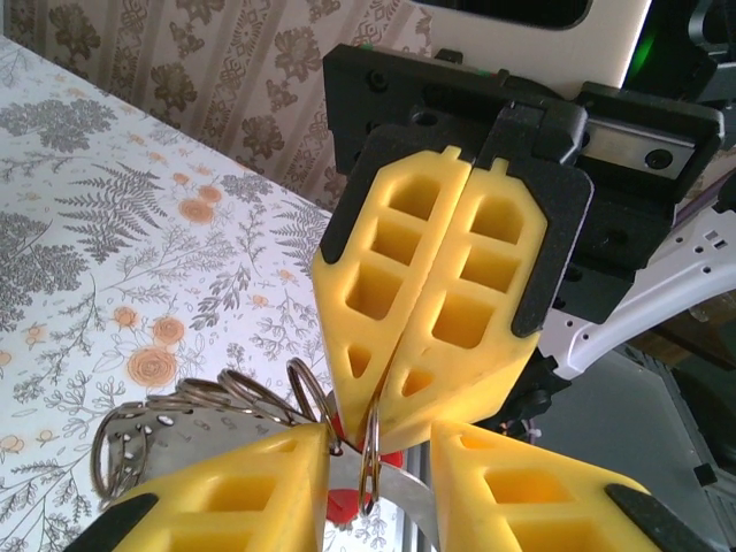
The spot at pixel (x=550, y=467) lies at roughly 70mm from the camera.
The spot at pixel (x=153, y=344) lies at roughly 402mm from the camera.
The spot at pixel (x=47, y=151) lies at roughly 481mm from the camera.
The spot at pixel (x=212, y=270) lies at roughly 490mm from the camera.
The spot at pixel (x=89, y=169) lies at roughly 494mm from the camera.
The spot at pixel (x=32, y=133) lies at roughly 486mm from the camera.
